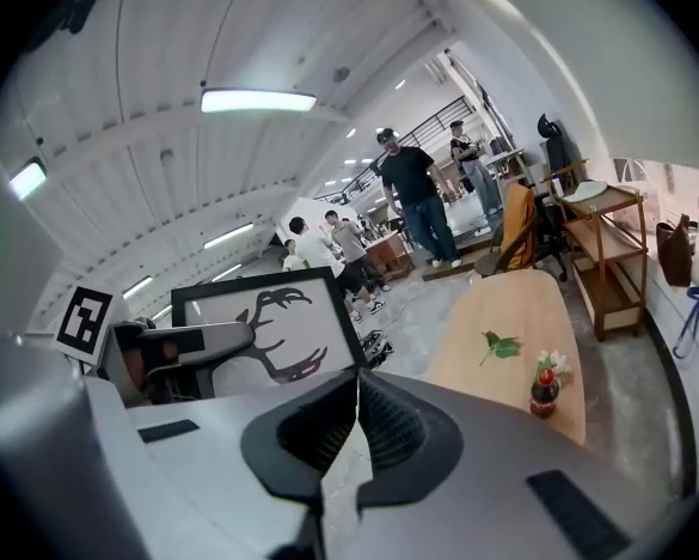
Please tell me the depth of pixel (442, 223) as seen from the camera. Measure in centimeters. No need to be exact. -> Estimated at 197 centimeters.
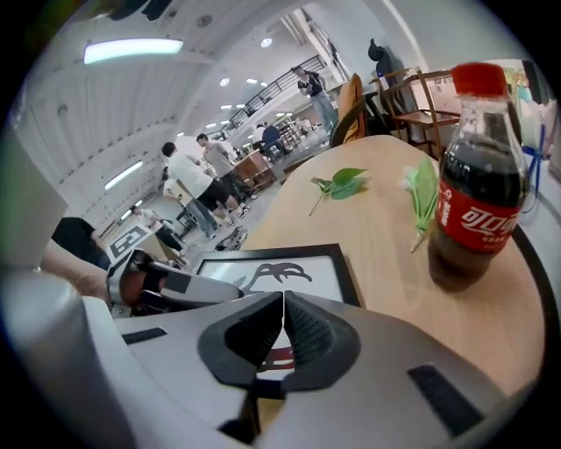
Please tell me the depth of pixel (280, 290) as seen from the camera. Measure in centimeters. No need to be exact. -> Estimated at 13 centimeters.
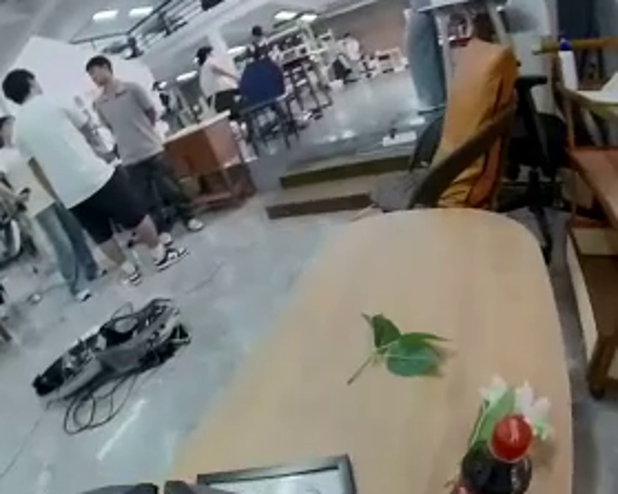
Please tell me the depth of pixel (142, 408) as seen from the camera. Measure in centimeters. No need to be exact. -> Estimated at 109 centimeters.
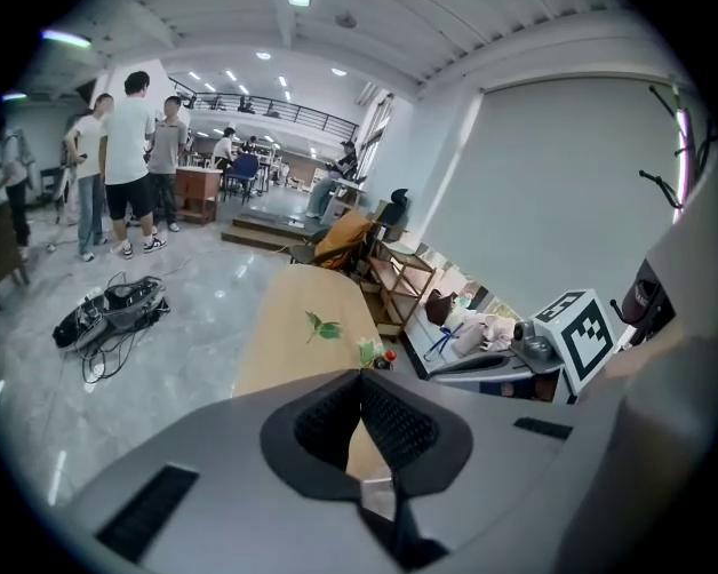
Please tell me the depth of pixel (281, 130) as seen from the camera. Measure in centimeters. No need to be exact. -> Estimated at 443 centimeters.
